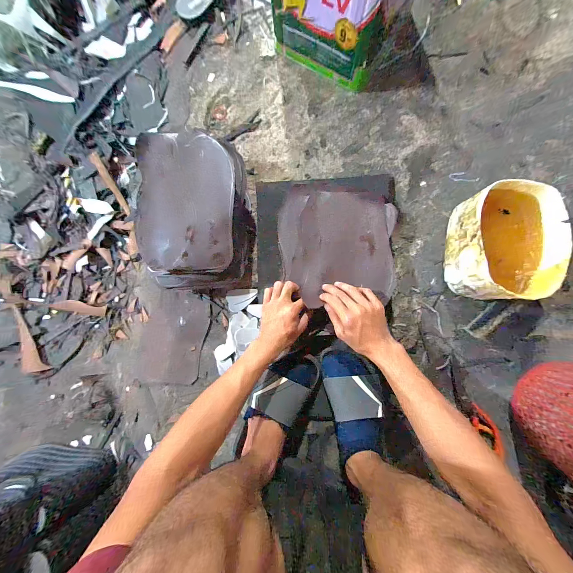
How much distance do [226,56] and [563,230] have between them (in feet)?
2.50

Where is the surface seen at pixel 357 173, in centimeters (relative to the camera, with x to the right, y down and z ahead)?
(16.0, -25.4, 55.0)

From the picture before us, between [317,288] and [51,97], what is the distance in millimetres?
815

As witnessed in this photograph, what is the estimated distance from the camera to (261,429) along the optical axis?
45.1 cm

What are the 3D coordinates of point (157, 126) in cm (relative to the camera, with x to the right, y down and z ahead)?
(-31.3, -38.7, 59.4)

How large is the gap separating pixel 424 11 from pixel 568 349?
783 mm

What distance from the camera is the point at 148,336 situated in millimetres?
593

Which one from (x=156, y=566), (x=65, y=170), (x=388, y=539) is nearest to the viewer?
(x=156, y=566)

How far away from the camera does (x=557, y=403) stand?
399mm

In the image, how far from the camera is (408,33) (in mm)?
538

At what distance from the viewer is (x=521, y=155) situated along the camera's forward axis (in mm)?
521

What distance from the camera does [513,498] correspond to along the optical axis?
27.7 centimetres

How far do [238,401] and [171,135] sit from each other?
1.615 ft

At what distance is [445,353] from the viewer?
1.666 ft

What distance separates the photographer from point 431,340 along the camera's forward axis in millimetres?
513

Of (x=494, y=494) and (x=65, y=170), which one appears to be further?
(x=65, y=170)

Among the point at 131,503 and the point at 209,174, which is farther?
the point at 209,174

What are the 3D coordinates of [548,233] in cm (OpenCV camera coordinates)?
(44.0, -8.8, 41.1)

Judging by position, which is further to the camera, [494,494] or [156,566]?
[494,494]

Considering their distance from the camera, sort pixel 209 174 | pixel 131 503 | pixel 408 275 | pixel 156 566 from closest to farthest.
pixel 156 566, pixel 131 503, pixel 209 174, pixel 408 275

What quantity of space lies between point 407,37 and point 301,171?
0.37m

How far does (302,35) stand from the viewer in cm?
49.7

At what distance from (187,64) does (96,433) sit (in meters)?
0.93
